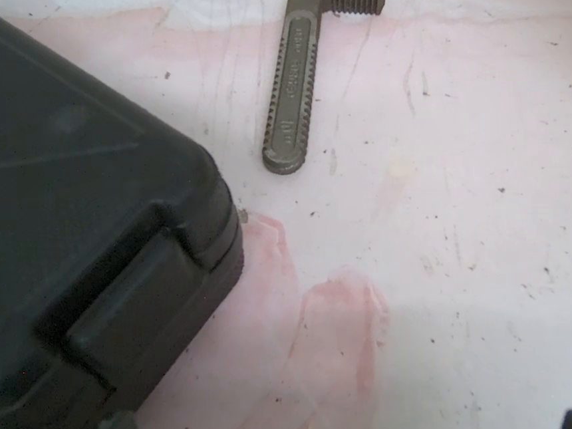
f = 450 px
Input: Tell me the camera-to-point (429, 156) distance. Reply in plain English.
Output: About 19.0 cm.
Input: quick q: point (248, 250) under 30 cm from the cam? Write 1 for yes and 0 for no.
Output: 1
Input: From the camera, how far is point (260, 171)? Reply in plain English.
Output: Its depth is about 19.2 cm.
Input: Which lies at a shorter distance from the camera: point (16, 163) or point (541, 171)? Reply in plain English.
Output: Should be point (16, 163).
